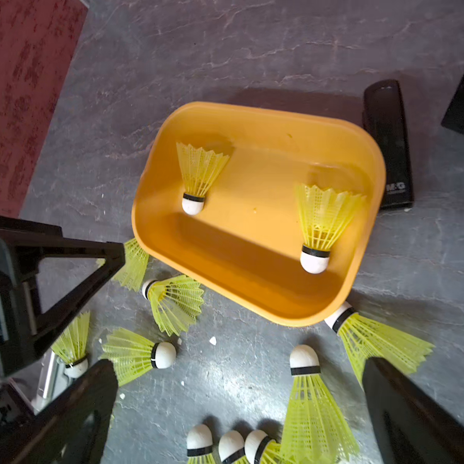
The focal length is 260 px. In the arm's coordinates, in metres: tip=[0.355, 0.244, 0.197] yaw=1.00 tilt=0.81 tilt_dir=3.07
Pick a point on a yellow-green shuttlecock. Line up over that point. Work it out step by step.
Yellow-green shuttlecock: at (319, 439)
Going straight down, the gripper lands at: (323, 324)
Offset right in the image ~ -0.001 m
Offset up in the image ~ -0.073 m
Image right, in the arm's axes = (cos(yaw), sin(yaw)) = (cos(1.00), sin(1.00)) = (0.540, 0.841)
Image up, in the arm's axes = (-sin(yaw), cos(yaw)) = (-0.841, 0.540)
Move = offset right * image right + offset up * image up = -0.001 * (0.540, 0.841) + (-0.073) * (-0.841, 0.540) = (0.061, -0.040) m
New position = tip + move = (0.355, 0.244) + (0.061, -0.040) = (0.416, 0.204) m
Length of the move = sqrt(0.061**2 + (-0.040)**2) = 0.073 m
Lined up to begin with (within 0.02 m)? 0.073 >= 0.02, so no
